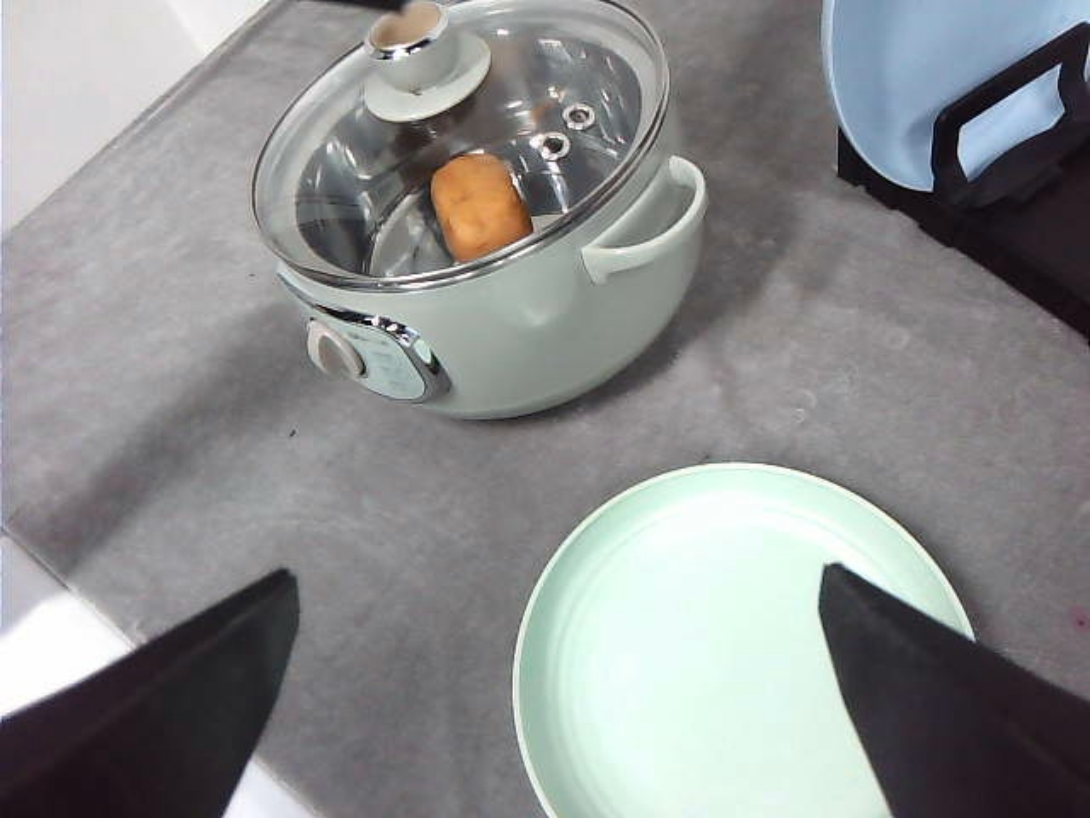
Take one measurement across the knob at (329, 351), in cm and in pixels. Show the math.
Actual size ~ 3.5 cm
Edges: (308, 330), (355, 377)
Size in pixels = sqrt((355 - 308)**2 + (377 - 330)**2) = 66 px
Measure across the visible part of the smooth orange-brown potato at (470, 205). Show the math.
Actual size ~ 4.7 cm
Edges: (440, 219), (513, 188)
Size in pixels = sqrt((513 - 440)**2 + (219 - 188)**2) = 79 px
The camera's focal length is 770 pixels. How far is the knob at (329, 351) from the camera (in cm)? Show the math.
Distance from the camera = focal length * actual size / size in pixels = 770 * 3.5 / 66 = 40.8 cm
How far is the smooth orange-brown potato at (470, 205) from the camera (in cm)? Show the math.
Distance from the camera = focal length * actual size / size in pixels = 770 * 4.7 / 79 = 45.8 cm
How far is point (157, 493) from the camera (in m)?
0.519
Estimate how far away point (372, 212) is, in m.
0.505
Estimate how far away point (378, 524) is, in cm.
45.8
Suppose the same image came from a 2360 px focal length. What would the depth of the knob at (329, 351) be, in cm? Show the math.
Distance from the camera = focal length * actual size / size in pixels = 2360 * 3.5 / 66 = 125.2 cm
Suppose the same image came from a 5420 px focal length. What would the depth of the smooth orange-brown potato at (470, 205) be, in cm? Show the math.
Distance from the camera = focal length * actual size / size in pixels = 5420 * 4.7 / 79 = 322.5 cm
